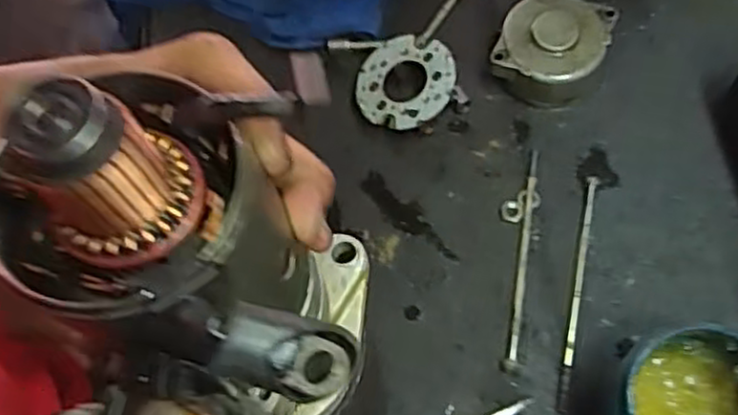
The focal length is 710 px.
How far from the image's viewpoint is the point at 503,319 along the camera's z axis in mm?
478

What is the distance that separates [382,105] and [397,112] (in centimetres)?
1.4

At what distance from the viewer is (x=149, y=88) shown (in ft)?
0.789

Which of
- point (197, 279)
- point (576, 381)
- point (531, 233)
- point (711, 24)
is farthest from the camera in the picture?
point (711, 24)

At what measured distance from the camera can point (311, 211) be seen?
0.271 m

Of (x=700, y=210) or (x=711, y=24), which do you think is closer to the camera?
(x=700, y=210)

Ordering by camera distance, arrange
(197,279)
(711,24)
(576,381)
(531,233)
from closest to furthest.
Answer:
(197,279) → (576,381) → (531,233) → (711,24)

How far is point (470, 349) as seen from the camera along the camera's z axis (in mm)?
476

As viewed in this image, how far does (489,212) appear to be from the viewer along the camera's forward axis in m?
0.514

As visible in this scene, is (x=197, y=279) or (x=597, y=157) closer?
(x=197, y=279)

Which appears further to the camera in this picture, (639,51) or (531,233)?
(639,51)

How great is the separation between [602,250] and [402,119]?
17.4 cm

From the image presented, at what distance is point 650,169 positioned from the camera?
0.516m

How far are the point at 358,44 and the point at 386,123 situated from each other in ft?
0.290

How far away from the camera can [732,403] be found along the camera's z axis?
39.2cm

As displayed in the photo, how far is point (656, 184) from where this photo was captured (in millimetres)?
509

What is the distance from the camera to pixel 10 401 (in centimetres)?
51.9

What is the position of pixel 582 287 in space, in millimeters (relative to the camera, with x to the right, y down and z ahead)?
(151, 56, 479)

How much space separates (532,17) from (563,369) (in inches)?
10.29

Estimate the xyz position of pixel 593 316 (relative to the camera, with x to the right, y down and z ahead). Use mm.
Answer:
(156, 75, 471)

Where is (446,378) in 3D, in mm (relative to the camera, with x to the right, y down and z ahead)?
(54, 116, 472)

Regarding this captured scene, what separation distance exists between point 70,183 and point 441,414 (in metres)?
0.325

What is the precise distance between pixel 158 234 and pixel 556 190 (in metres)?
0.354
